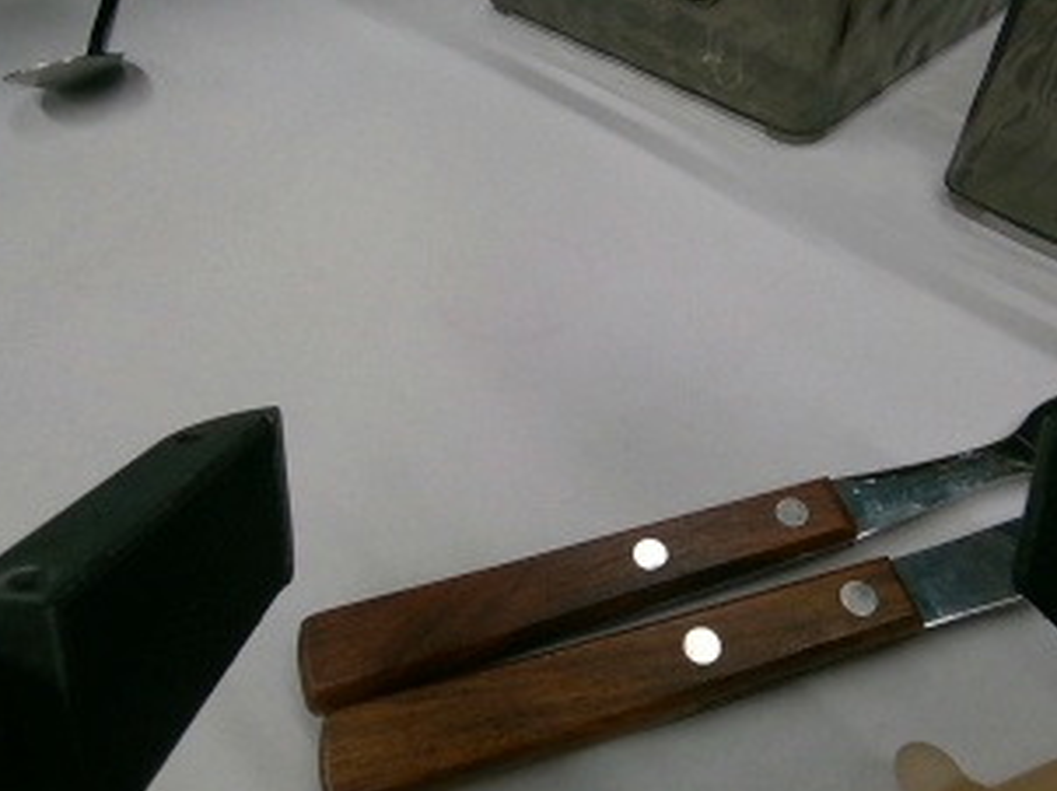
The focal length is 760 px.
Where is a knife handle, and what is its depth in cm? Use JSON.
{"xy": [631, 680], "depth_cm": 11.7}
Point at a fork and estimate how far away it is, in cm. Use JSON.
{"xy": [379, 645], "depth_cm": 12.2}
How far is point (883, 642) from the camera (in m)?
0.123
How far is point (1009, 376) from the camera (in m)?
0.161
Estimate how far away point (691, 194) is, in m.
0.208
